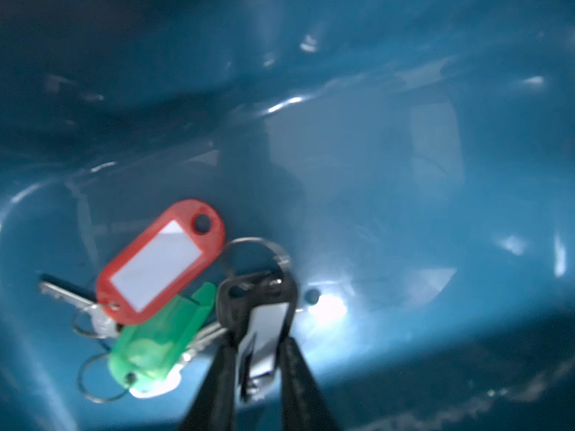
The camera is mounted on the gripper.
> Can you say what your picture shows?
A few keys with red, green and black tags lie in a shiny blue container, close to the tips of a dark gripper.
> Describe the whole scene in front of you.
I'm looking down into a glossy blue container with light reflecting off its surface. Keys with red, green and black plastic tags and metal rings are bunched together at the lower left, while the rest of the container looks empty. The dark tips of my gripper reach in from the bottom edge, near the black tag.
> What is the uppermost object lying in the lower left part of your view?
A red key tag.
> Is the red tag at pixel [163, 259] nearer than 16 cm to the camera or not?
Yes
